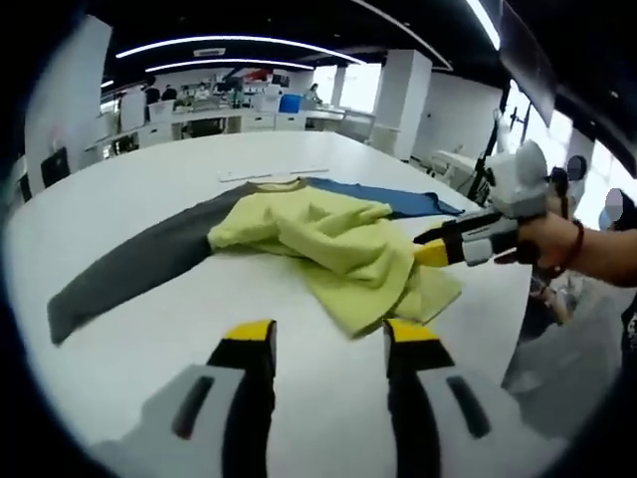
Input: Straight-line distance, the point at 352,107 to the point at 296,57 in inches?
Output: 106.2 inches
Input: is the point at 250,191 more distant from the lens than the point at 433,120
Output: no
Input: In terms of distance to the camera, which is greater: the point at 425,217 or the point at 274,196?
Output: the point at 425,217
Input: What's the depth of the point at 296,57 in this frame in inches?
Output: 193.9 inches
Input: Report the depth value at the point at 327,253. I need it in inches.
Output: 9.0 inches
Input: what depth is the point at 352,107 at
I need it in inches.
Output: 206.2 inches
Input: how far is the point at 327,253 from the point at 274,196 in real life
I need it in inches.
Output: 7.7 inches
